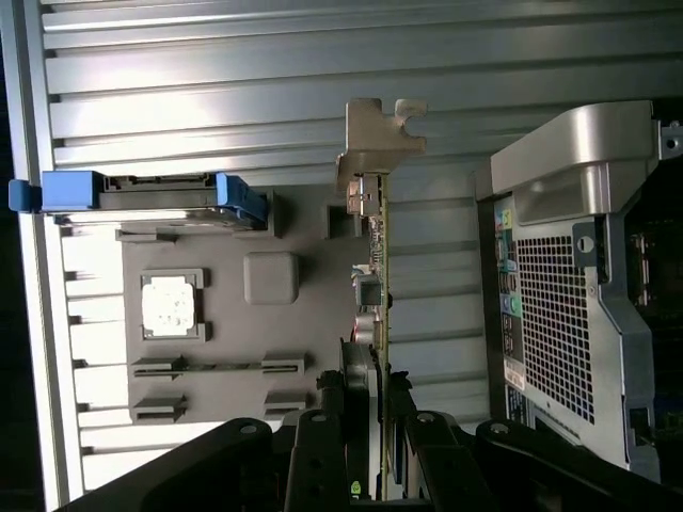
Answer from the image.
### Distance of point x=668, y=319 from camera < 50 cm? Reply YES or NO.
YES

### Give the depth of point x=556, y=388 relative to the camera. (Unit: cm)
Looks like 28.1 cm.

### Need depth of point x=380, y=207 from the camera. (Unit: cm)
Roughly 14.8 cm.

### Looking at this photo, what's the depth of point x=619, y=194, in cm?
I'd say 21.4 cm.

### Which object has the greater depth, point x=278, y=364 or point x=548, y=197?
Point x=278, y=364 is the farther one.

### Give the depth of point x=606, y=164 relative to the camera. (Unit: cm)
Roughly 21.4 cm.

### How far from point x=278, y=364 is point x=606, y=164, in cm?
They're about 27.0 cm apart.

